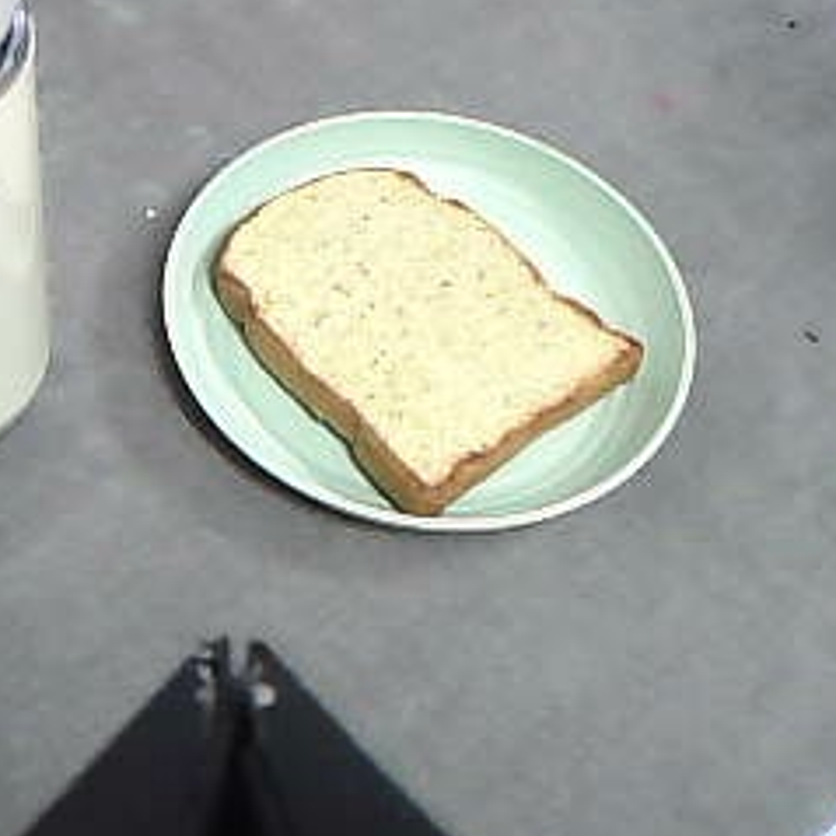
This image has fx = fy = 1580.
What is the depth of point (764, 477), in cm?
58.6
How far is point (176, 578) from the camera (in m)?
0.546
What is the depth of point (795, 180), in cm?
67.9
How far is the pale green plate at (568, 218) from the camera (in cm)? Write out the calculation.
Real size: about 20.2 cm
Edges: (166, 321), (690, 321)
Apparent size = 690 - 166 = 524 px
Distance = focal length * real size / apparent size = 1580 * 20.2 / 524 = 60.9 cm
